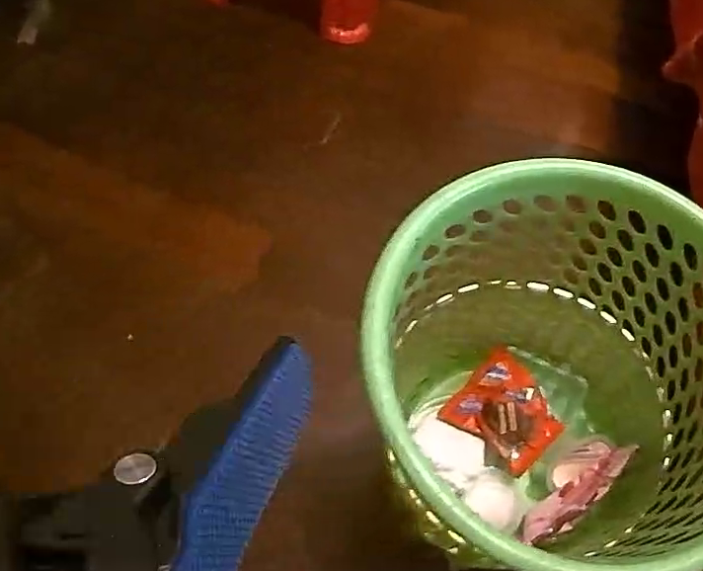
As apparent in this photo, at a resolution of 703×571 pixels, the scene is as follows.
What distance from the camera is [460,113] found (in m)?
0.992

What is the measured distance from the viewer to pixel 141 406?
70.5 centimetres

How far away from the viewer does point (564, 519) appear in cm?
43.6

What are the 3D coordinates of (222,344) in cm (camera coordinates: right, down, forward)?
(-16.3, 7.6, 75.3)

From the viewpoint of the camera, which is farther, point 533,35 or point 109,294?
point 533,35

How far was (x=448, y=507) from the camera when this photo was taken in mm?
265

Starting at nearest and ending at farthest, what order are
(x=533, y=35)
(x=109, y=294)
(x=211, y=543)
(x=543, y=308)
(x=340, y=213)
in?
(x=211, y=543), (x=543, y=308), (x=109, y=294), (x=340, y=213), (x=533, y=35)

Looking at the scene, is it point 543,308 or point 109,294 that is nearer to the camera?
point 543,308

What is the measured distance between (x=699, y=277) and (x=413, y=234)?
0.206m

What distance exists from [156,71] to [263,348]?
561 millimetres

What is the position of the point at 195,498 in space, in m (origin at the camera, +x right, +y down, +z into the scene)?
(-0.023, 0.030, 0.080)

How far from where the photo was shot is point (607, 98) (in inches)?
41.11

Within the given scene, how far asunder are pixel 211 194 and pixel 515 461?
588 mm

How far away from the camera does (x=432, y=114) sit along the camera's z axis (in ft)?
3.237

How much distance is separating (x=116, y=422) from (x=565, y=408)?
1.674 ft

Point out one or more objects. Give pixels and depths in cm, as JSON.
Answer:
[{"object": "red packet", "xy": [502, 407], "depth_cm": 49.1}, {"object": "green perforated basket", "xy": [472, 224], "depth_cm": 38.1}]

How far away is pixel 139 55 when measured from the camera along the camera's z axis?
102.1 centimetres

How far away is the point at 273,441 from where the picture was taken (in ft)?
0.349
